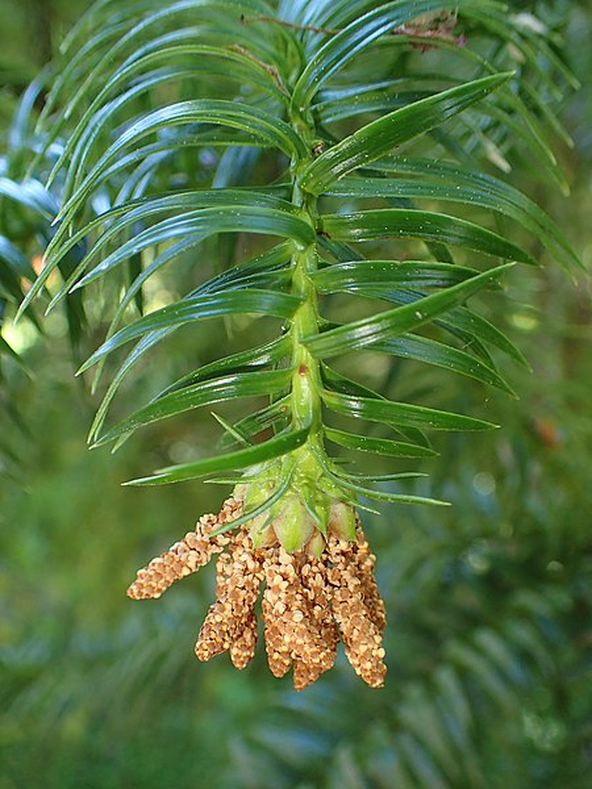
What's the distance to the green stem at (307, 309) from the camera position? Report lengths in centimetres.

I'd say 22.0 centimetres.

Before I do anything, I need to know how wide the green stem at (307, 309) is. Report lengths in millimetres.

About 3 millimetres.

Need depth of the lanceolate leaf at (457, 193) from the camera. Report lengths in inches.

9.0 inches, roughly.

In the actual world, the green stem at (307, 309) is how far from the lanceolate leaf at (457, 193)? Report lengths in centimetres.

About 3.2 centimetres.

